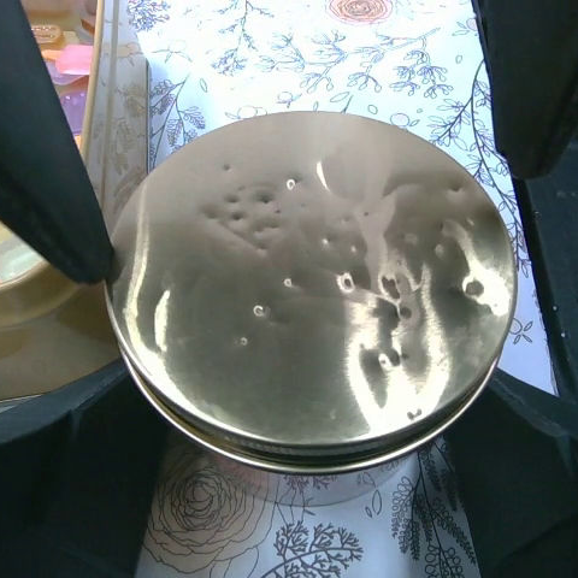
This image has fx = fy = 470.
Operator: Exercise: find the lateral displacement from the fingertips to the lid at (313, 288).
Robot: 2 mm to the right or so.
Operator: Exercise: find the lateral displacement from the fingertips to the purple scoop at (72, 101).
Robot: 99 mm to the left or so.
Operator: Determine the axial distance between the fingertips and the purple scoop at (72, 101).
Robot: Close to 104 mm.
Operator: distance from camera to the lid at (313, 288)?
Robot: It's about 88 mm away.
